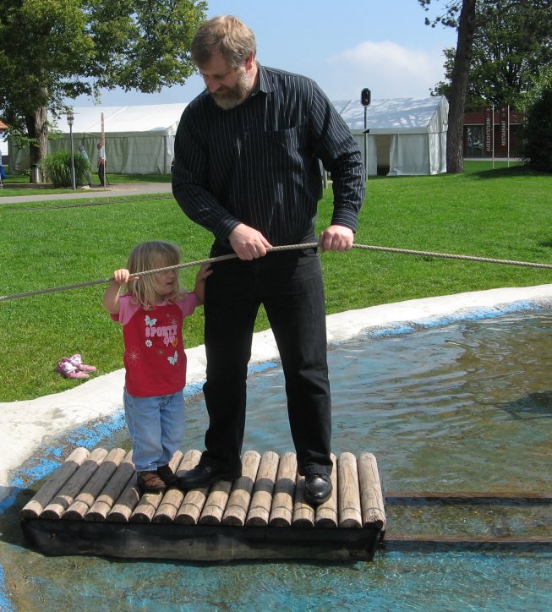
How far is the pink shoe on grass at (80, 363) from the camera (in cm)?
570.7
